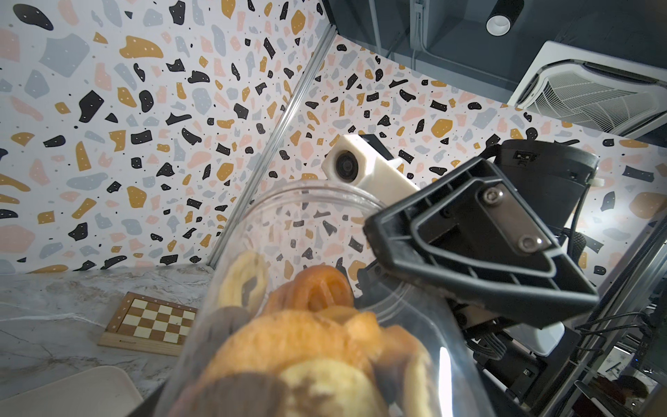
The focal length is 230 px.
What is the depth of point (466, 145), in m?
0.690
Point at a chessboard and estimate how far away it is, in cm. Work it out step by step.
Position in the image: (151, 323)
Edge pixels: (141, 351), (154, 298)
Size in the image = sqrt((154 - 141)**2 + (351 - 298)**2) = 55 px
True size ~ 11.5 cm
Distance = focal length * true size / size in the image = 230 * 11.5 / 55 = 48.1 cm
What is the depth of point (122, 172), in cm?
54.0
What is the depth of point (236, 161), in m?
0.780
